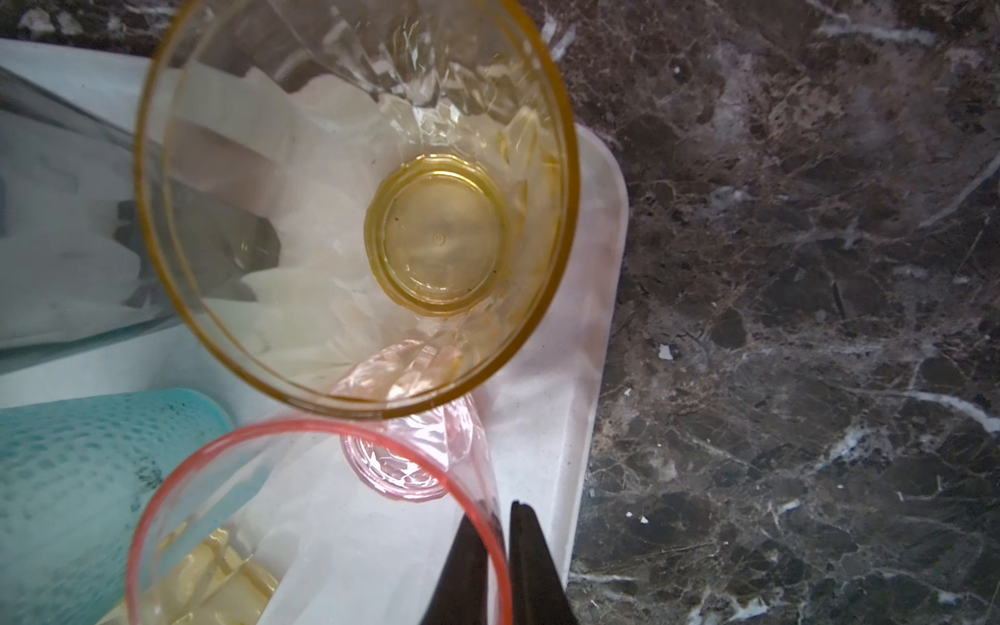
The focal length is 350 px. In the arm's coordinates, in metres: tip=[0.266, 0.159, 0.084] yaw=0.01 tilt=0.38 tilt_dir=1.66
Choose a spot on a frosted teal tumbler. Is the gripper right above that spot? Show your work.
Frosted teal tumbler: pixel (88, 454)
Going straight down, the gripper lands at: (502, 422)
Error right in the image ≈ -0.127 m
Error up in the image ≈ 0.010 m (measured parallel to the ground, though from here the point appears below the landing spot)
Image right, in the arm's axes = (cos(yaw), sin(yaw)) = (cos(0.01), sin(0.01)) = (1.000, 0.010)
Image up, in the arm's axes = (-sin(yaw), cos(yaw)) = (-0.010, 1.000)
Move = error right · image right + error up · image up = -0.127 · (1.000, 0.010) + 0.010 · (-0.010, 1.000) = (-0.127, 0.009) m
New position = tip + move = (0.266, 0.159) + (-0.127, 0.009) = (0.139, 0.168) m
Length of the move = √((-0.127)² + 0.009²) = 0.127 m
Lined up (within 0.02 m)? 0.127 ≥ 0.02, so no
